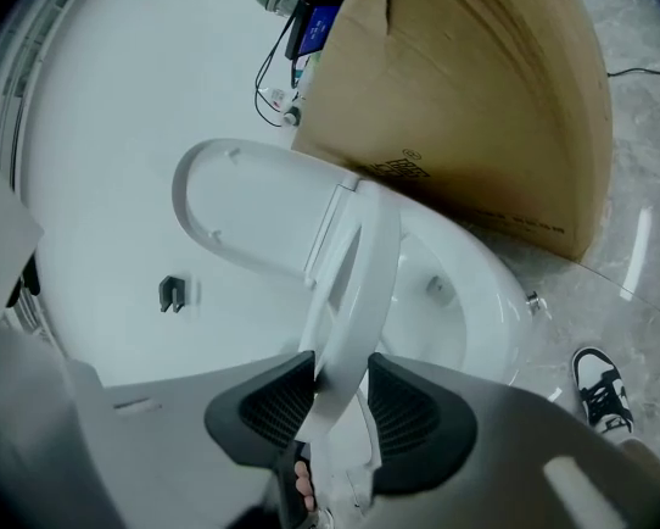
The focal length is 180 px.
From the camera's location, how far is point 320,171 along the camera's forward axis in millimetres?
457

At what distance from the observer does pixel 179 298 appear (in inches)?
32.25

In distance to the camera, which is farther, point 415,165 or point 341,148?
point 341,148

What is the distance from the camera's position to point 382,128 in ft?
0.70

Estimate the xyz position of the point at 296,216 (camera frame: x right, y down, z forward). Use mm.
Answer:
(-100, -142, 534)

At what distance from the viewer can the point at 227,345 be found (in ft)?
3.40

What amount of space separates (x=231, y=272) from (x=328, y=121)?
0.81 metres

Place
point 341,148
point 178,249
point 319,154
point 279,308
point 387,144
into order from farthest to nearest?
point 279,308 > point 178,249 > point 319,154 > point 341,148 > point 387,144

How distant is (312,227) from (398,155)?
33.3 centimetres

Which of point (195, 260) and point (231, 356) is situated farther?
point (231, 356)

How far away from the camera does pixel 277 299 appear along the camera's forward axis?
3.221 ft

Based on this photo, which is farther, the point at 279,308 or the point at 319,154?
the point at 279,308

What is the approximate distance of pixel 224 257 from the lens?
1.792 ft

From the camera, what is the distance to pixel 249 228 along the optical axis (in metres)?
0.55

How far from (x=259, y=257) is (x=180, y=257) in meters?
0.52

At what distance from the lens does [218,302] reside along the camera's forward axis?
35.85 inches

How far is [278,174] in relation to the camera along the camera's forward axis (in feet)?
1.56

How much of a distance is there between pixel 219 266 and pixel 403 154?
89.1 centimetres

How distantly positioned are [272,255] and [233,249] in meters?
0.13

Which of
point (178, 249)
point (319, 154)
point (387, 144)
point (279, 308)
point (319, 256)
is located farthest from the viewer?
point (279, 308)

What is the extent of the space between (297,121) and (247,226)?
32.8 cm

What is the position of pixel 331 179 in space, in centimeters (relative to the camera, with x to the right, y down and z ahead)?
(0.2, -23.1, 47.6)

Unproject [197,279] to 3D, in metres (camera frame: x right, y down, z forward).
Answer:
(-0.666, 0.075, 0.834)
